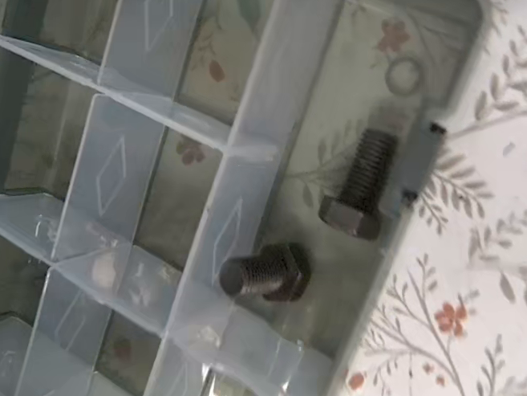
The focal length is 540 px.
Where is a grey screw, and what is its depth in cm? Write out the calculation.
Position in the image: (346, 210)
Edge pixels: (346, 233), (367, 128)
Span in the image = √((367 - 346)² + (233 - 128)²) = 107 px
Actual span ≈ 4.2 cm
Depth = focal length × actual span / span in the image = 540 × 4.2 / 107 = 21.2 cm
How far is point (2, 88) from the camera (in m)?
0.26
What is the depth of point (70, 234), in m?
0.24
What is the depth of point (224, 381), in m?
0.27
